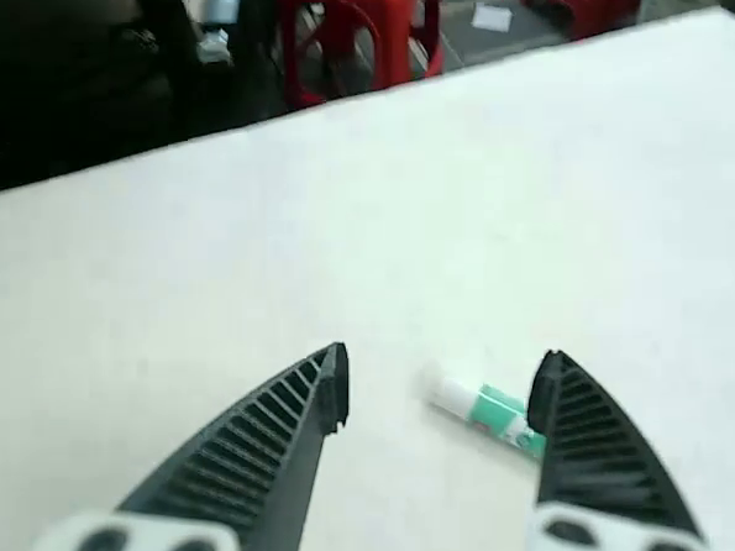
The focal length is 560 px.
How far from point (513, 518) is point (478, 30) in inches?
54.99

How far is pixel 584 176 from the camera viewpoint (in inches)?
13.82

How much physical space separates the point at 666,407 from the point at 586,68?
0.231 m

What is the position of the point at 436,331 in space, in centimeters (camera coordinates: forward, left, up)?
(31.0, -3.8, -3.1)

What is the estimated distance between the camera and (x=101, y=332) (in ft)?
1.024

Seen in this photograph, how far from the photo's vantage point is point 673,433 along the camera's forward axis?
283 mm

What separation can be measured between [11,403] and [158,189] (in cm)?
14.6

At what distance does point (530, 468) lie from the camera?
27.8cm

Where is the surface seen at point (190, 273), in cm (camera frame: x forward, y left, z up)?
(32.7, 10.3, 0.1)

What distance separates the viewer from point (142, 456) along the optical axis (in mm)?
282

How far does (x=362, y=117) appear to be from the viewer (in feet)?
1.229

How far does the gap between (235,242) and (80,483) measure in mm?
149

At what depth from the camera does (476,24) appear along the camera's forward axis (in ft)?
4.734

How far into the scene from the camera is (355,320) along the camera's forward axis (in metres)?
0.312

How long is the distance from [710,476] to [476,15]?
1419 millimetres

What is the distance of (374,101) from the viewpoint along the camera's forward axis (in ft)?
1.250

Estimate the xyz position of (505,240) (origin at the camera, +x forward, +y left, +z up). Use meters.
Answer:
(0.334, -0.082, 0.021)

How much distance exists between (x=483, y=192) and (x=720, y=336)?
0.494 feet
